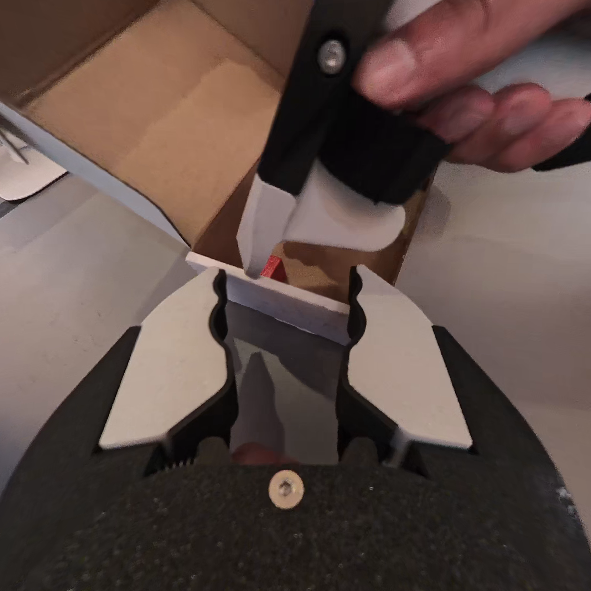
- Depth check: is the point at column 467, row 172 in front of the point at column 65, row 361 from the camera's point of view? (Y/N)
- N.
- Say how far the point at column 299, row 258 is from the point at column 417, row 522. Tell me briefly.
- ~17.5 cm
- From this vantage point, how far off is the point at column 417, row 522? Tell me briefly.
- It's roughly 4.6 cm from the lens.
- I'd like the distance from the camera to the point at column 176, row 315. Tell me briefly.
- Close to 9.4 cm.
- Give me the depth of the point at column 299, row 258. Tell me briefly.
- It's about 20.8 cm away.
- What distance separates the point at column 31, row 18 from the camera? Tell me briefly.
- Roughly 12.1 cm from the viewpoint.
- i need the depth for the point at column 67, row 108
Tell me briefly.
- Around 14.2 cm.
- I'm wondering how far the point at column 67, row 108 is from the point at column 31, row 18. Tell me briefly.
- I get 3.3 cm.
